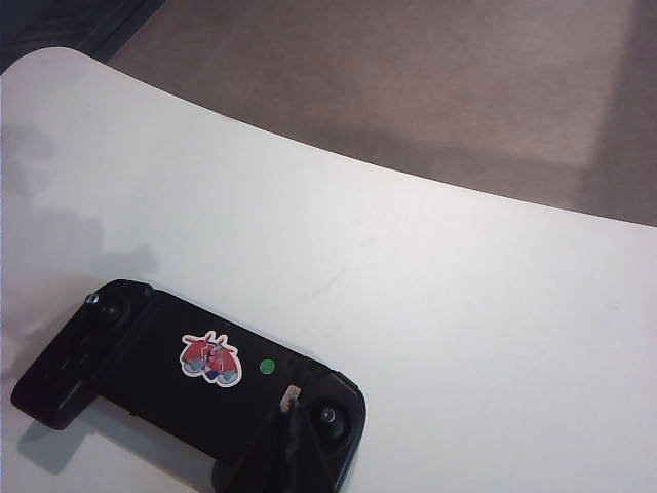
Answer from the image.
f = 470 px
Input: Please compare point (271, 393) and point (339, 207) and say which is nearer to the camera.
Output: Point (271, 393).
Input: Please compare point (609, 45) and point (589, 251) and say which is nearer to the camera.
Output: Point (589, 251).
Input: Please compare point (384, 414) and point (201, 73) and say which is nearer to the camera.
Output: Point (384, 414).
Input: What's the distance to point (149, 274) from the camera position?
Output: 36.9 cm.
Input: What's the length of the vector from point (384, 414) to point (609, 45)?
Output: 132.7 cm.
